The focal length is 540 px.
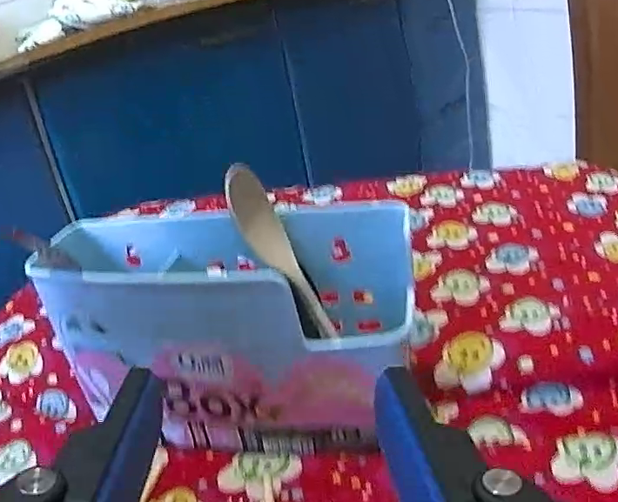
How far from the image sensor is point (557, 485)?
20.5 cm

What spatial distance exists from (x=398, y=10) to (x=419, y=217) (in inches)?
34.46

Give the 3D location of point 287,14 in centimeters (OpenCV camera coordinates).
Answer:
(-3.4, -43.9, 92.4)

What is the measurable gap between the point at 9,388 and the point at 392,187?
0.388 m

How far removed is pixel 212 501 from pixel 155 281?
0.112 m

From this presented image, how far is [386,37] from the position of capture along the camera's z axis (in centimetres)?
113.5

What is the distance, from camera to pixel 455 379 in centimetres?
29.2

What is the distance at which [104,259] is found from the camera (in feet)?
0.992

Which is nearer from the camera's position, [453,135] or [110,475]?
[110,475]

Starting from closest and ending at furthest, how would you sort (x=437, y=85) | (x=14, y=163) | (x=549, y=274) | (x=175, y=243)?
(x=175, y=243)
(x=549, y=274)
(x=14, y=163)
(x=437, y=85)

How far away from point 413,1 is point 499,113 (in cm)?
50.7

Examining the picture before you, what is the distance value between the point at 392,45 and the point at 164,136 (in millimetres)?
613

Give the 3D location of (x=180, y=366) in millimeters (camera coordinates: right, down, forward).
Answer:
(-60, 55, 243)

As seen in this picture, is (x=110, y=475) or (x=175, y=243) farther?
(x=175, y=243)

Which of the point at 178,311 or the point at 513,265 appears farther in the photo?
the point at 513,265

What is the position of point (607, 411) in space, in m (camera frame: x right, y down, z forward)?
(0.163, 0.087, 0.249)

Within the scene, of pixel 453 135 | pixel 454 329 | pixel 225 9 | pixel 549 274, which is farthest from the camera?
pixel 453 135

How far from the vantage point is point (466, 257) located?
0.387 metres

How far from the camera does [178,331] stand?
23.3cm

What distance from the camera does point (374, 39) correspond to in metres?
1.108

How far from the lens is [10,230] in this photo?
66.8 centimetres

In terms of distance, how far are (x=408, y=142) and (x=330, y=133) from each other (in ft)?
0.930

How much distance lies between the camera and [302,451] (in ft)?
0.857
